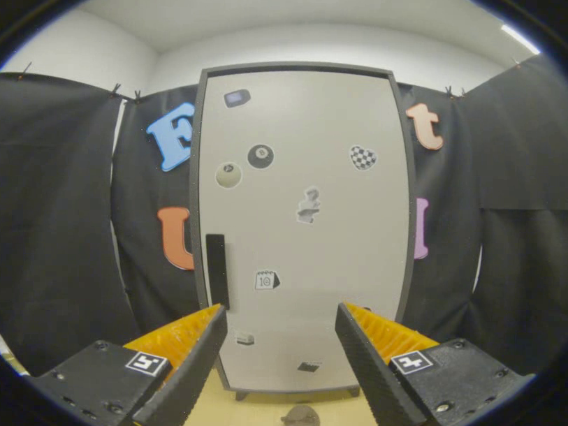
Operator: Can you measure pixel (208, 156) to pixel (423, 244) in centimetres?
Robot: 96.7 cm.
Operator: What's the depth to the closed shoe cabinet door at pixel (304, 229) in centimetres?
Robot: 34.8 cm.
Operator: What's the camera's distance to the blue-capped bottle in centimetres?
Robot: Not in frame.
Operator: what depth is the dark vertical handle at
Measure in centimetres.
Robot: 34.7 cm.
